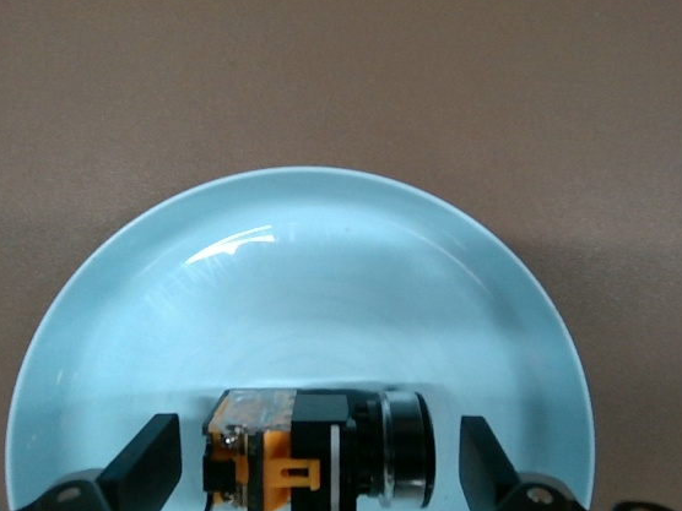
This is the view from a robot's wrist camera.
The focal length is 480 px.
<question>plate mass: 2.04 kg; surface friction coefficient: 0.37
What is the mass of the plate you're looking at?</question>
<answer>The plate's mass is 2.04 kg.</answer>
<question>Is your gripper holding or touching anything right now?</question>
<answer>No, there are visible gaps between my open fingers and the object between them.</answer>
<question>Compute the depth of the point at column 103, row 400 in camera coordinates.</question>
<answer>~6.1 inches</answer>
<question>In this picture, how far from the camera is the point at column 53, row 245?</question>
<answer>~6.5 inches</answer>
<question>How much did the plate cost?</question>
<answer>I can't tell from a photo.</answer>
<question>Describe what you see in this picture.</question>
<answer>A black and orange device with a clear section lies on a light blue plate between two black gripper fingers, with a plain brown surface around the plate.</answer>
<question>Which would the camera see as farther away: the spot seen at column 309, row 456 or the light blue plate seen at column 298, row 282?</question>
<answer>The light blue plate</answer>
